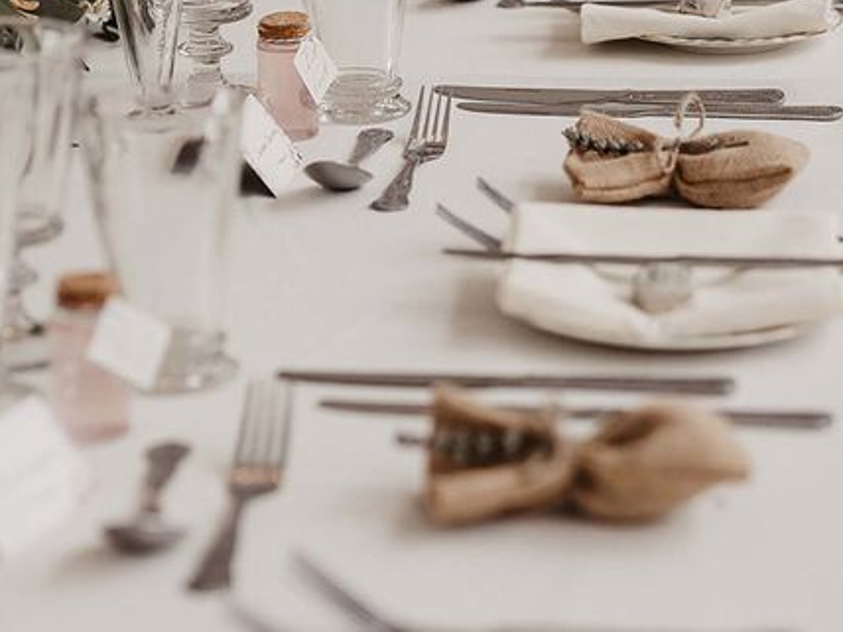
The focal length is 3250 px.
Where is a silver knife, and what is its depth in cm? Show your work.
Position in the image: (580, 414)
Edge pixels: (320, 402), (832, 422)
Size in the image = √((832 - 320)² + (422 - 402)²) = 512 px
Actual size ≈ 21.9 cm
Depth = focal length · actual size / size in the image = 3250 · 21.9 / 512 = 139.0 cm
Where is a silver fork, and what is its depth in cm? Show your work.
Position in the image: (249, 473)
Edge pixels: (205, 591), (280, 382)
Size in the image = √((280 - 205)² + (591 - 382)²) = 222 px
Actual size ≈ 9.3 cm
Depth = focal length · actual size / size in the image = 3250 · 9.3 / 222 = 136.1 cm
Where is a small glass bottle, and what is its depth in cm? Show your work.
Position in the image: (73, 365)
Edge pixels: (73, 274), (91, 440)
Size in the image = √((91 - 73)² + (440 - 274)²) = 167 px
Actual size ≈ 7.2 cm
Depth = focal length · actual size / size in the image = 3250 · 7.2 / 167 = 140.1 cm
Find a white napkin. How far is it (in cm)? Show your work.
Position in the image: (668, 235)
Edge pixels: (499, 278), (842, 274)
Size in the image = √((842 - 499)² + (278 - 274)²) = 343 px
Actual size ≈ 15.7 cm
Depth = focal length · actual size / size in the image = 3250 · 15.7 / 343 = 148.8 cm
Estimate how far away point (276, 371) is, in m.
1.447
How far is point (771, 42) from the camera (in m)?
1.906
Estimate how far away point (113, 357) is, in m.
1.377
